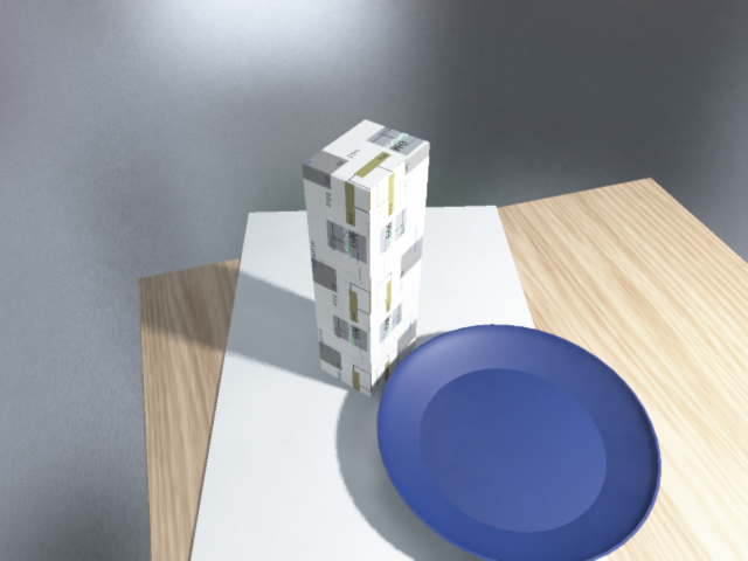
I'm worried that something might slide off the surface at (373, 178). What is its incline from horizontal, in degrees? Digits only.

1

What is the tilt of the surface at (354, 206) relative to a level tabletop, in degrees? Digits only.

90

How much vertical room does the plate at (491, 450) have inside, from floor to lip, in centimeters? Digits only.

2.4

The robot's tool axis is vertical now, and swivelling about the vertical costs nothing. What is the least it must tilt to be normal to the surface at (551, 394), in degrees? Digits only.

0

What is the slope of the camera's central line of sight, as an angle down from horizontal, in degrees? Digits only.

44

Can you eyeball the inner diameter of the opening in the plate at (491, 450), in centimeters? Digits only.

24.5

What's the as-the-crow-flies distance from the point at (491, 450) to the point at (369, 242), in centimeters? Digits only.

23.3

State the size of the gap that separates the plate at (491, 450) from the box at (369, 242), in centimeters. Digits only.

1.2

